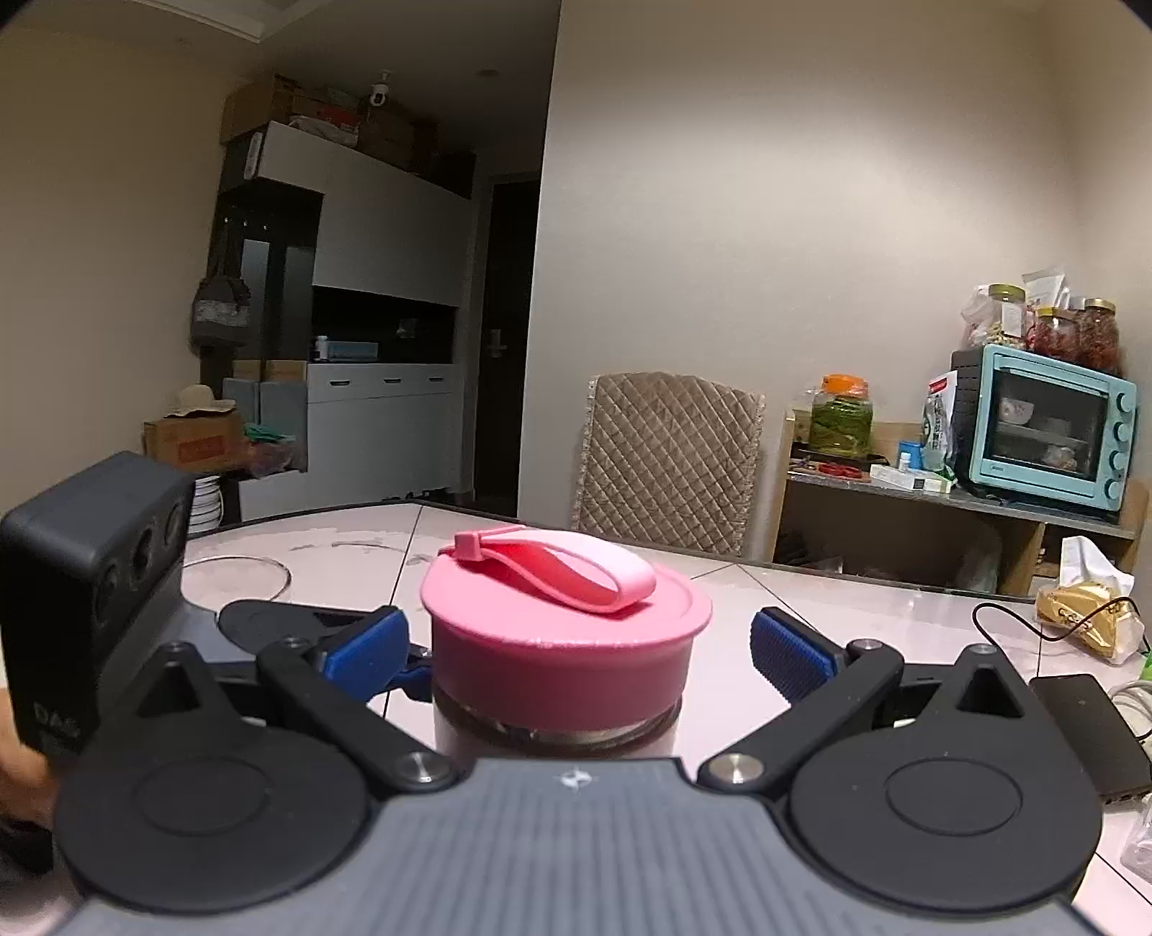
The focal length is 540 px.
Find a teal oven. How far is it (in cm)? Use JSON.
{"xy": [1037, 417], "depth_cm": 80.0}
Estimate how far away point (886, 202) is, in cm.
105.2
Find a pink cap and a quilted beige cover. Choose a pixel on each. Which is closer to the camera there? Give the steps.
Pink cap: at (554, 628), depth ~ 13.1 cm
Quilted beige cover: at (669, 443), depth ~ 123.1 cm
Comparison: 13.1 < 123.1
Closer: pink cap
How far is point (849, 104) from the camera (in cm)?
101.8
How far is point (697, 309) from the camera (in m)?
1.30
